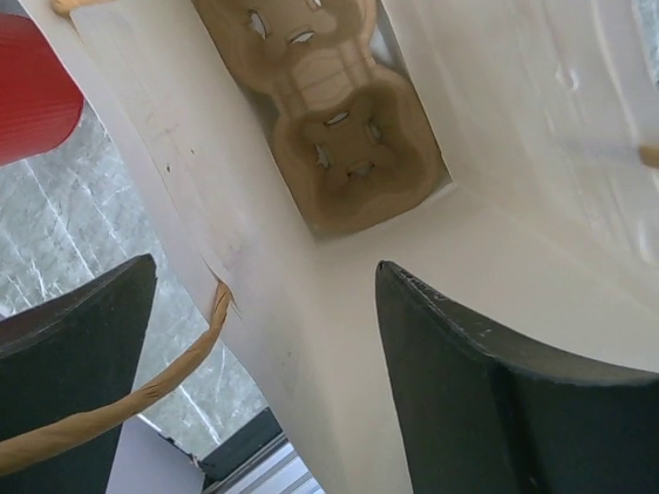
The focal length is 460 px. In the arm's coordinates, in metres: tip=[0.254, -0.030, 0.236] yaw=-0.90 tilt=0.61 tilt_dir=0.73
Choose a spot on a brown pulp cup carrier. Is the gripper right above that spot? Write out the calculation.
Brown pulp cup carrier: pixel (287, 1)
Going straight down, the gripper lands at: (287, 166)
Gap right in the picture ≈ -0.002 m
Gap up in the picture ≈ 0.112 m
Picture right, in the arm's axes = (cos(yaw), sin(yaw)) = (cos(-0.90), sin(-0.90)) = (0.622, -0.783)
Picture up, in the arm's axes = (-sin(yaw), cos(yaw)) = (0.783, 0.622)
Move = gap right * picture right + gap up * picture up = -0.002 * (0.622, -0.783) + 0.112 * (0.783, 0.622) = (0.086, 0.071) m
Goal = tip + move = (0.254, -0.030) + (0.086, 0.071) = (0.340, 0.041) m
Distance to move = sqrt(0.086^2 + 0.071^2) = 0.112 m
Lined up (within 0.02 m)? 0.112 >= 0.02, so no
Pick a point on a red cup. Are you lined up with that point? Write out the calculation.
Red cup: pixel (8, 103)
Going straight down, the gripper lands at: (287, 166)
Gap right in the picture ≈ -0.164 m
Gap up in the picture ≈ 0.046 m
Picture right, in the arm's axes = (cos(yaw), sin(yaw)) = (cos(-0.90), sin(-0.90)) = (0.622, -0.783)
Picture up, in the arm's axes = (-sin(yaw), cos(yaw)) = (0.783, 0.622)
Move = gap right * picture right + gap up * picture up = -0.164 * (0.622, -0.783) + 0.046 * (0.783, 0.622) = (-0.066, 0.157) m
Goal = tip + move = (0.254, -0.030) + (-0.066, 0.157) = (0.188, 0.127) m
Distance to move = sqrt((-0.066)^2 + 0.157^2) = 0.170 m
Lined up (within 0.02 m)? 0.170 >= 0.02, so no
